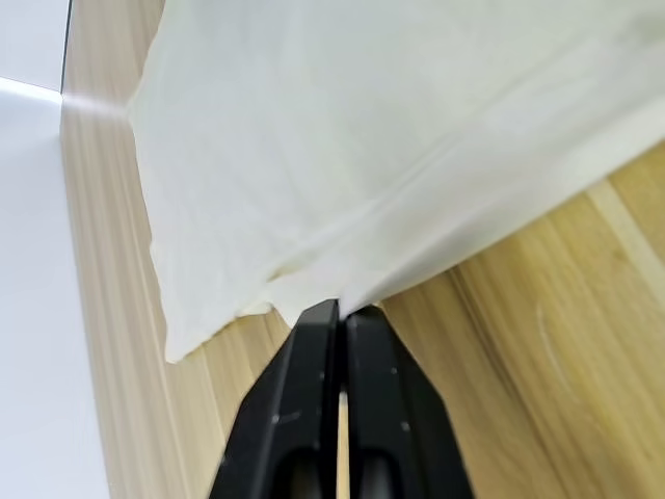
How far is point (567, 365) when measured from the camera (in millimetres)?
85

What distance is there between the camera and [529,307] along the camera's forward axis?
9.2 centimetres

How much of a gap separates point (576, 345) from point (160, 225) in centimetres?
31.9

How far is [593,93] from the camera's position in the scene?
2.96 inches

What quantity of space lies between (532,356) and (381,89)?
0.10 m

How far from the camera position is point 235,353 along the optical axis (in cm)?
20.3

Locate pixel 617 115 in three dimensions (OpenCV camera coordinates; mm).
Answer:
(67, -37, 74)

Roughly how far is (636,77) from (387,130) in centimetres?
6.9

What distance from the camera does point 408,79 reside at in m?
0.11

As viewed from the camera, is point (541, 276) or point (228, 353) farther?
point (228, 353)

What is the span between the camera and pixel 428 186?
103mm

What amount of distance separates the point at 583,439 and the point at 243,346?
16.9 centimetres

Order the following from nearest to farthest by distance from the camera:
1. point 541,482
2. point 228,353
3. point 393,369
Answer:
1. point 393,369
2. point 541,482
3. point 228,353

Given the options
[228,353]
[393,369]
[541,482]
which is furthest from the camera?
[228,353]

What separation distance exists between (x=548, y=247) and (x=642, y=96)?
4.1cm

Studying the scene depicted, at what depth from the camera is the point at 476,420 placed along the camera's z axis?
100 millimetres

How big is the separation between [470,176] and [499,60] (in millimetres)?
37

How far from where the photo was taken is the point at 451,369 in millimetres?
106

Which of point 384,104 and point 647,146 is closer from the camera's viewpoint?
point 647,146

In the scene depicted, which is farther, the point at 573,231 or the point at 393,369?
the point at 573,231

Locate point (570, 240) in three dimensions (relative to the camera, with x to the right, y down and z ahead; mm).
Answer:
(66, -9, 89)

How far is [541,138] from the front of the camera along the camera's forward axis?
0.273 ft

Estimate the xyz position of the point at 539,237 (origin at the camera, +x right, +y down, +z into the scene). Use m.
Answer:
(0.060, -0.010, 0.093)
